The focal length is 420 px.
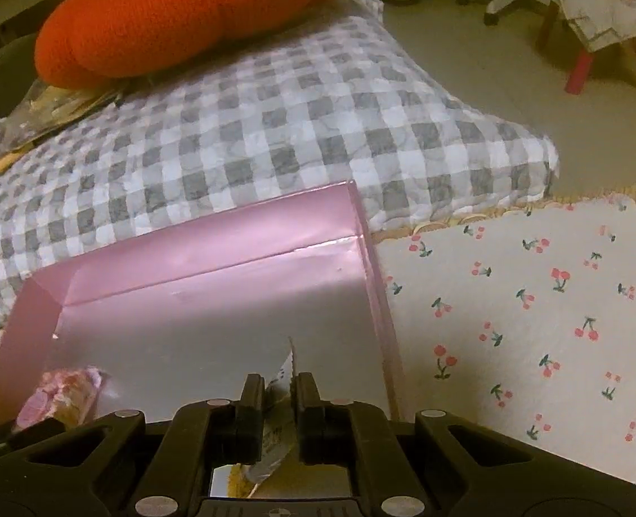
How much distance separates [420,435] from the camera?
8.0cm

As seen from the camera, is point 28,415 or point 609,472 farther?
point 28,415

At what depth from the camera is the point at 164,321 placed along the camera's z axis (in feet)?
0.866

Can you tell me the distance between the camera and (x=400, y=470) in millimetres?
65

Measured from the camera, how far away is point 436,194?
261mm

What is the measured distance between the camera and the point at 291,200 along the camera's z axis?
25.0 cm

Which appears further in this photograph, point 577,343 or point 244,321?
point 244,321

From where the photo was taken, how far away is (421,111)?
0.262 meters

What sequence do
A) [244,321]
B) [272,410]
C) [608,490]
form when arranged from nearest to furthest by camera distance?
1. [608,490]
2. [272,410]
3. [244,321]

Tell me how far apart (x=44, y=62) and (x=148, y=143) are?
19.0cm

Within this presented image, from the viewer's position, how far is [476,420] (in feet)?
0.586

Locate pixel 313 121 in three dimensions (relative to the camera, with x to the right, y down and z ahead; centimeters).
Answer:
(-0.2, -8.9, 26.4)

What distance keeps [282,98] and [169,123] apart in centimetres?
9.3

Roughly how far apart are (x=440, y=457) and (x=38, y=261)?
32.7 cm

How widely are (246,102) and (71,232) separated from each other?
16.4cm

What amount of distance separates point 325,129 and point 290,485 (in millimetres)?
208

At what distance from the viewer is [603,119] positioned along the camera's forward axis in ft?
2.641

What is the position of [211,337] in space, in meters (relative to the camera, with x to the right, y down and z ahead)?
(-0.065, 0.048, 0.247)

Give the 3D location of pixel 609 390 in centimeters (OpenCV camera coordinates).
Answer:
(14.8, 6.2, 16.6)

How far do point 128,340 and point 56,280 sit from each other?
83mm

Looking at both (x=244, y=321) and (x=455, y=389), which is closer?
(x=455, y=389)

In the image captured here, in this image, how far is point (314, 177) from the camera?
25.9 centimetres

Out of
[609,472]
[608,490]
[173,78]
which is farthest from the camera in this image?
[173,78]
